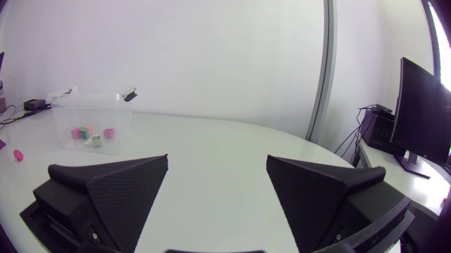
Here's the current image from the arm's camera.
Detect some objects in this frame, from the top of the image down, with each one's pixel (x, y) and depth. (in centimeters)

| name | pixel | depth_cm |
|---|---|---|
| pink block | [108, 133] | 35.4 |
| teal block | [84, 133] | 33.1 |

